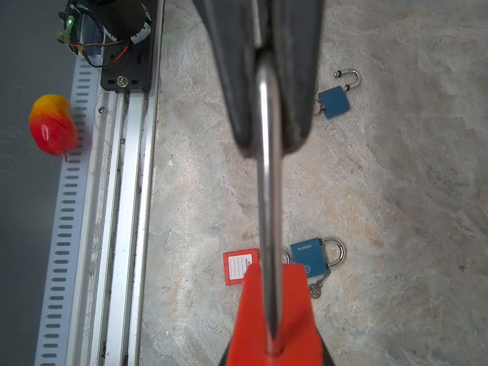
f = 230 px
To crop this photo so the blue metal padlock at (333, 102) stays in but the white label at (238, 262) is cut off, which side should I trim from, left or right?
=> left
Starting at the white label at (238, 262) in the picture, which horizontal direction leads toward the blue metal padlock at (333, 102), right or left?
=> right
